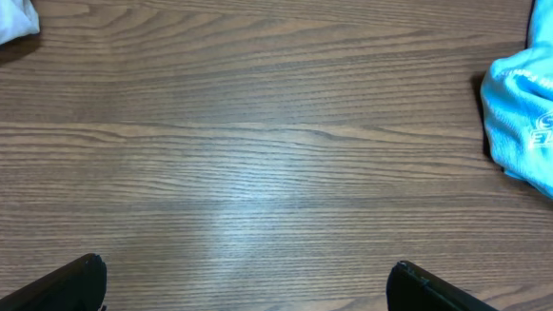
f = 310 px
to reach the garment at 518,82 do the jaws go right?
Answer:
yes
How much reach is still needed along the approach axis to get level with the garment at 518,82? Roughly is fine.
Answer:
24 centimeters
